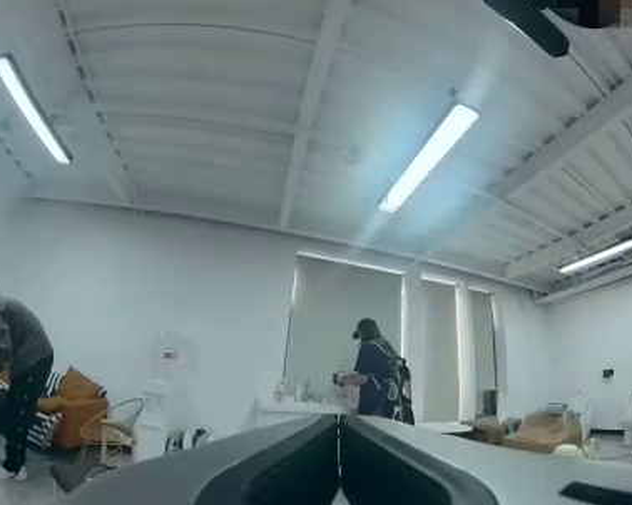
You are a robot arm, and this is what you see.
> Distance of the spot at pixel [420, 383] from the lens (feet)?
9.2 feet.
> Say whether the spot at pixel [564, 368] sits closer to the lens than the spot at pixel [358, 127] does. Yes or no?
No.
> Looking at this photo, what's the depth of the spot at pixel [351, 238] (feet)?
10.4 feet.
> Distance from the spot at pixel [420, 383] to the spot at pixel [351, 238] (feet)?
7.0 feet.
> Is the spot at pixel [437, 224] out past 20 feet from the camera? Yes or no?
No.
